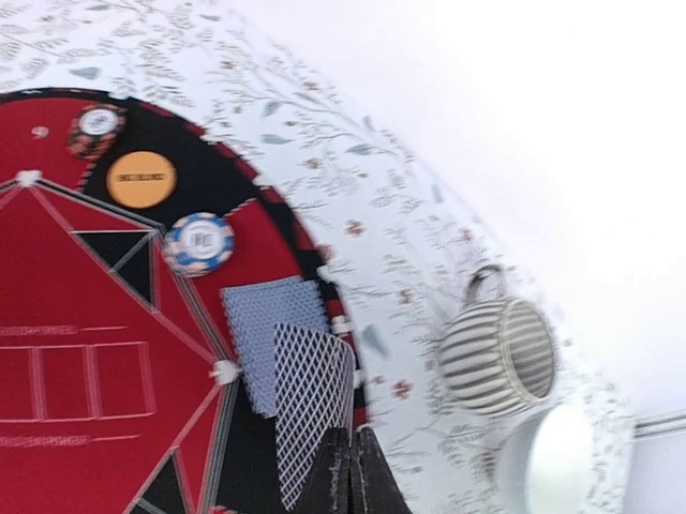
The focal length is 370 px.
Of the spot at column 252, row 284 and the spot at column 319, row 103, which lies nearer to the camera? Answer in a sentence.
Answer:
Between the spot at column 252, row 284 and the spot at column 319, row 103, the one closer to the camera is the spot at column 252, row 284.
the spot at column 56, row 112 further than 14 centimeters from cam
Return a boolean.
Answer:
True
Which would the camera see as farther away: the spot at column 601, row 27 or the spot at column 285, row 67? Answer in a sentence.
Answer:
Between the spot at column 601, row 27 and the spot at column 285, row 67, the greater distance from the camera belongs to the spot at column 285, row 67.
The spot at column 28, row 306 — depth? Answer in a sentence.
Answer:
In this image, the depth of the spot at column 28, row 306 is roughly 16.7 centimeters.
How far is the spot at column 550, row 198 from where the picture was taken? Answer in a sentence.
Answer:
From the viewpoint of this photo, the spot at column 550, row 198 is 34.9 centimeters away.
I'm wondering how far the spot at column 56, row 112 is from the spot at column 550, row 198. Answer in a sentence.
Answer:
Taking depth into account, the spot at column 550, row 198 and the spot at column 56, row 112 are 47.9 centimeters apart.
